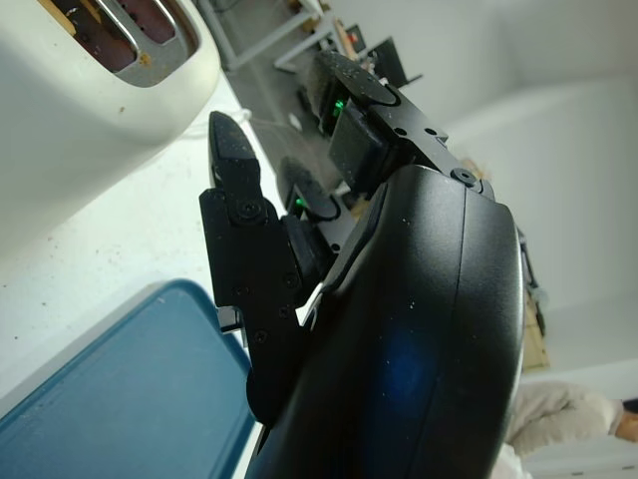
- depth at point 541,111: 279cm.
- point 494,58 z-depth: 296cm.
- estimated depth of point 423,82: 328cm.
- farther target (point 117,43, point 629,250): Point 629,250.
